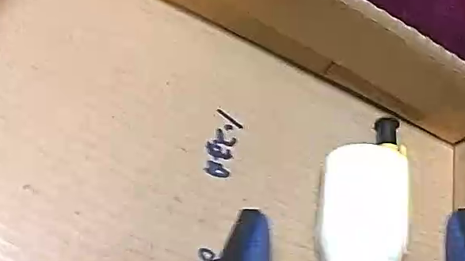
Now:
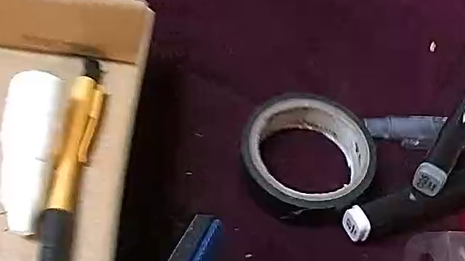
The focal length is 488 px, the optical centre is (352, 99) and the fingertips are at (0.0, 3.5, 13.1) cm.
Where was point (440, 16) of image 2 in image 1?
out of view
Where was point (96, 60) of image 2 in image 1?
[399, 120]
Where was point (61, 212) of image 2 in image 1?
out of view
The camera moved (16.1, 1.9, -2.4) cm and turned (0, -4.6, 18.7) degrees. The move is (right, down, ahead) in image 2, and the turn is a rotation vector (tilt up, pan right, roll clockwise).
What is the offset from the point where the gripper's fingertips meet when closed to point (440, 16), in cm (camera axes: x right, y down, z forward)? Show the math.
Same point in image 1: out of view, so can't triangulate
Depth by eye ≈ 31.3 cm
Right of the camera ≈ 5.8 cm
Down from the camera ≈ -5.5 cm
From the fingertips = (right, down, depth) − fingertips = (5.8, -5.5, 31.3) − (0.0, 3.5, 13.1) = (5.8, -9.0, 18.2) cm
Between the fingers? no
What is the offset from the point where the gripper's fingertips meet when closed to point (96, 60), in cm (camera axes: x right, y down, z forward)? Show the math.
Same point in image 1: (399, 120)
Lens distortion: too large to triangulate
Depth by eye ≈ 20.2 cm
Right of the camera ≈ -11.8 cm
Down from the camera ≈ -1.8 cm
From the fingertips = (right, down, depth) − fingertips = (-11.8, -1.8, 20.2) − (0.0, 3.5, 13.1) = (-11.8, -5.3, 7.1) cm
Between the fingers? no
